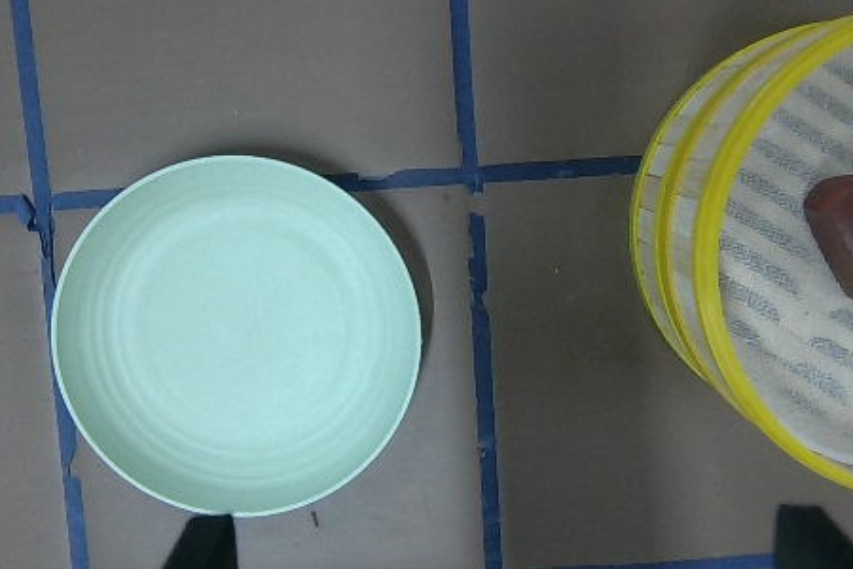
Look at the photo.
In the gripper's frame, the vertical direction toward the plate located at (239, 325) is down.
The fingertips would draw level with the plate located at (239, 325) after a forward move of 13.3 inches.
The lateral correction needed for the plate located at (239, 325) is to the left.
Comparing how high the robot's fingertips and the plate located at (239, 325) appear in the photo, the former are lower.
